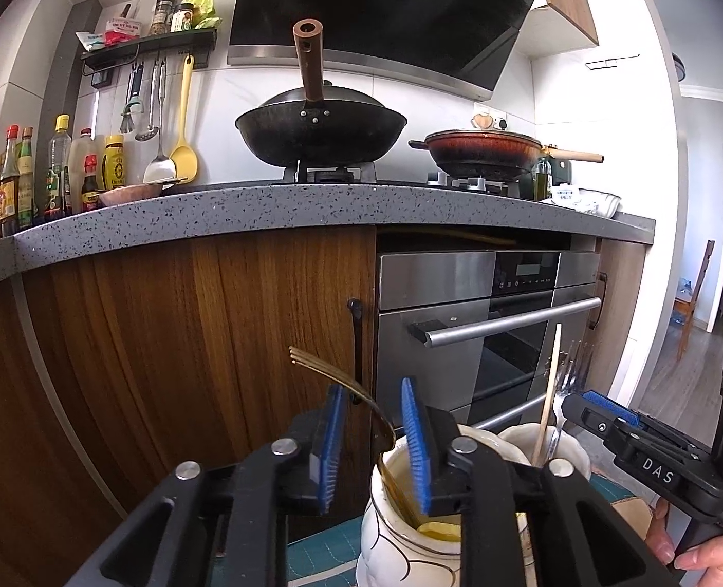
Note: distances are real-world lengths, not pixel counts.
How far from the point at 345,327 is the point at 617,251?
0.78 metres

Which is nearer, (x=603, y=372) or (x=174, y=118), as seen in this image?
(x=174, y=118)

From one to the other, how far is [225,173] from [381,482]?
85.7 cm

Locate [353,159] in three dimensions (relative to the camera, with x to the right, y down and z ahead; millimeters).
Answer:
(-18, -267, 591)

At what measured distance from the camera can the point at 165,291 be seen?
0.981ft

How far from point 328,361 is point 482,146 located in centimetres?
59.9

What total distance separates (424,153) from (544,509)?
107.1cm

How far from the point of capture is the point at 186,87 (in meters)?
0.61

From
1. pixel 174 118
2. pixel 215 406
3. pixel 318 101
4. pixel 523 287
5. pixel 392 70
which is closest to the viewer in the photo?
pixel 215 406

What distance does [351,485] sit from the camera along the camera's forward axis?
485 millimetres

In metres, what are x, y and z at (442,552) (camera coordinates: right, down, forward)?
(0.033, 0.106, 0.095)

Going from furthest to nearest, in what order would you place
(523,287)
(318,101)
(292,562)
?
(523,287), (318,101), (292,562)

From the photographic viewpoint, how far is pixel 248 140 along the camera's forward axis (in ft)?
1.82

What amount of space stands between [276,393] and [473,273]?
12.92 inches

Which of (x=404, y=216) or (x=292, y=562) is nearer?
(x=292, y=562)

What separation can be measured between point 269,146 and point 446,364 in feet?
1.65

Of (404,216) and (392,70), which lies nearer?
(404,216)

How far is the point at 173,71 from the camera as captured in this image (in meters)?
0.58

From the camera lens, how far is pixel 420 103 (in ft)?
3.01

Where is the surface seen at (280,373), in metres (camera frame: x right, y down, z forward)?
(-0.103, 0.099, 0.380)

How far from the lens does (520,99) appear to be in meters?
1.05

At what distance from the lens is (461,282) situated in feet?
1.48

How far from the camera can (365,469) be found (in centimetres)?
48.5
